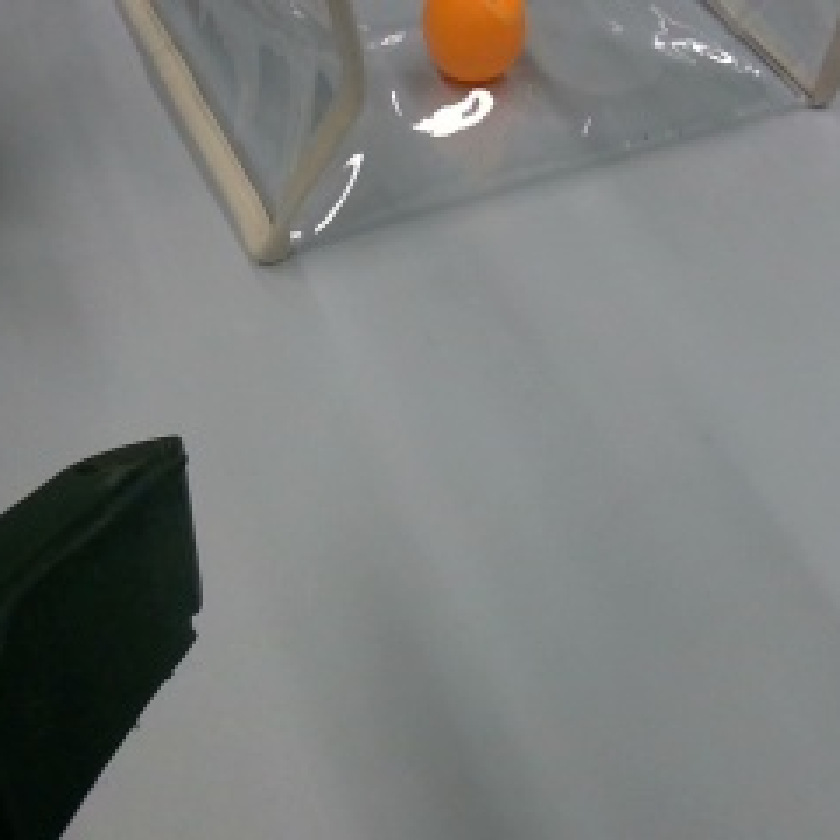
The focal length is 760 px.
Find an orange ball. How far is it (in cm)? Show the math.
Position in the image: (491, 40)
Edge pixels: (428, 42), (523, 42)
Span in pixels = 523 − 428 = 95 px
True span ≈ 3.7 cm
Distance = focal length × true span ÷ span in pixels = 760 × 3.7 ÷ 95 = 29.6 cm
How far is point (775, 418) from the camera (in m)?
0.24
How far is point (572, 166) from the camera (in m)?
0.29
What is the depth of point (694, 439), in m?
0.23
